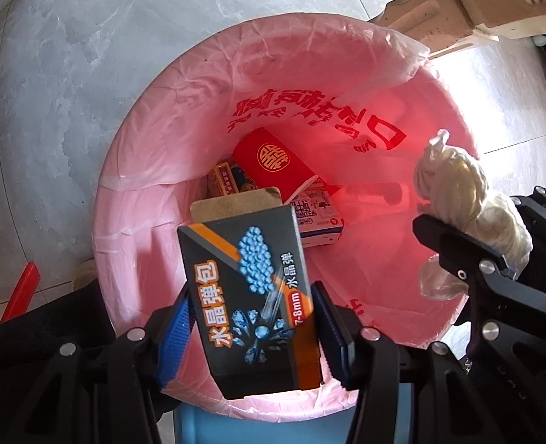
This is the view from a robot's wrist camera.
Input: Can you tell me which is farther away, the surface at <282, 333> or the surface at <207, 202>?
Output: the surface at <207, 202>
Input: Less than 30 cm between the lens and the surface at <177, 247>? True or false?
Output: true
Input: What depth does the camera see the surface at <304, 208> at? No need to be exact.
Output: 32 cm
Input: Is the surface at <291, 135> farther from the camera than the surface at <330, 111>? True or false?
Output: true
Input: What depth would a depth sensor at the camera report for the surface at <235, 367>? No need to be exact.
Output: 9 cm
